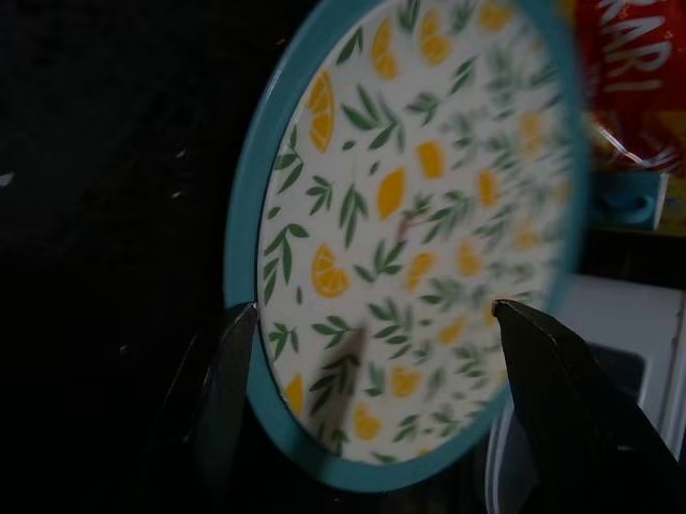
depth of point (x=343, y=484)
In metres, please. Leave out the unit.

0.164

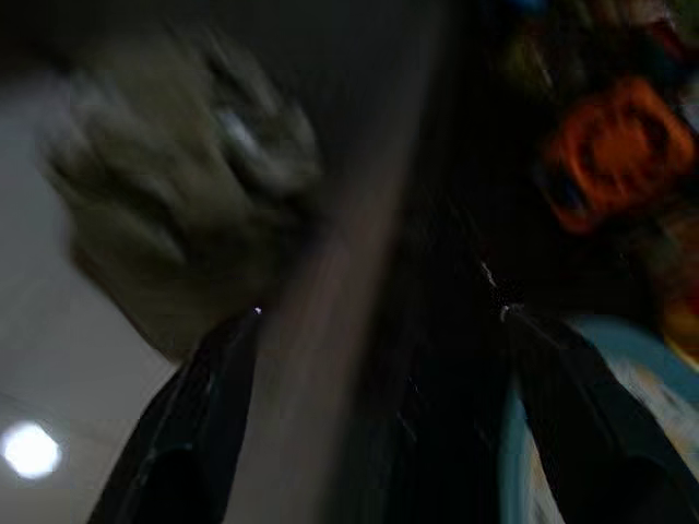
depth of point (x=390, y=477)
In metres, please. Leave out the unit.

0.150

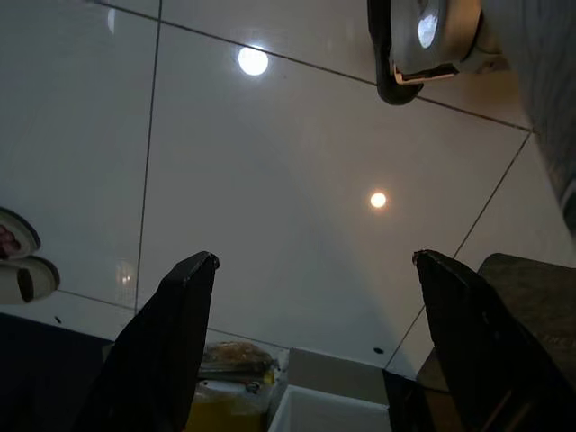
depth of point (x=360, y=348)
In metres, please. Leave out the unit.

0.854

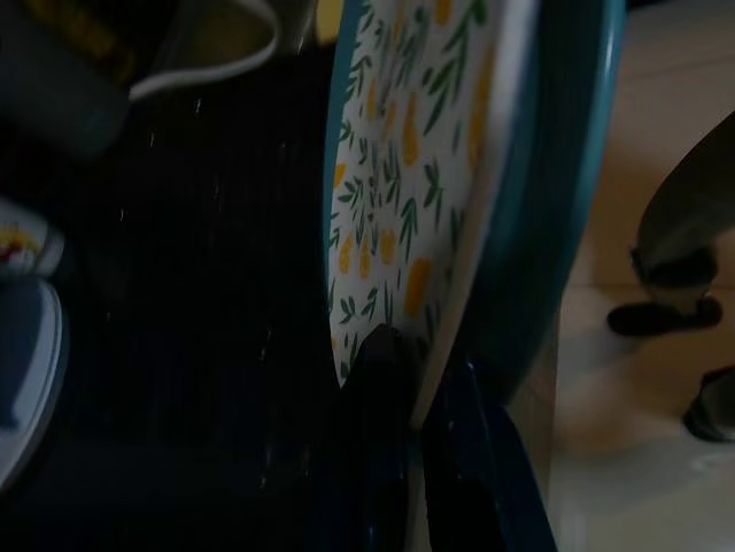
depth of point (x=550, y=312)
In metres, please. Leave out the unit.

0.078

